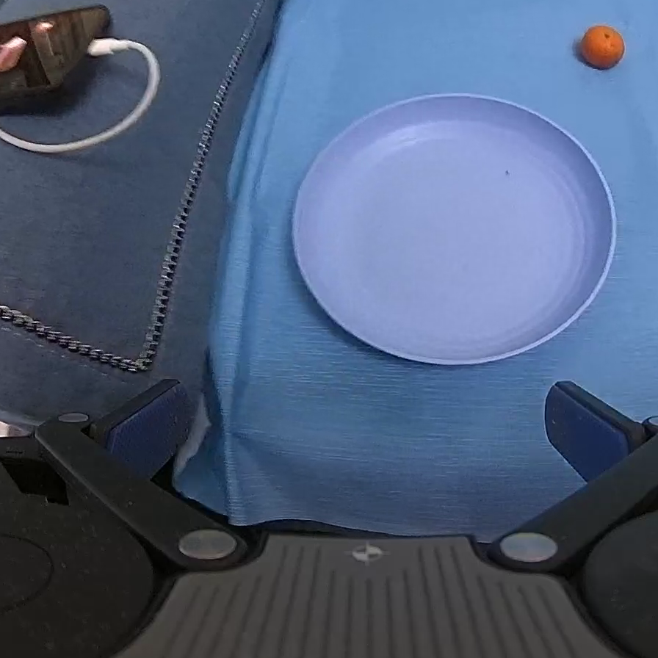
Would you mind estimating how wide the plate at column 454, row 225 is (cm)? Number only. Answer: 20.4
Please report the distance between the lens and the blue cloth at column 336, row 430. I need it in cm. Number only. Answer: 30.0
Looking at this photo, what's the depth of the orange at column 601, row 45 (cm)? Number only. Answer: 41.0
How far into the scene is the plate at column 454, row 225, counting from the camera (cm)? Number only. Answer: 35.7
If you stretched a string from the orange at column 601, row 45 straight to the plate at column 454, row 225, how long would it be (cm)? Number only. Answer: 21.6
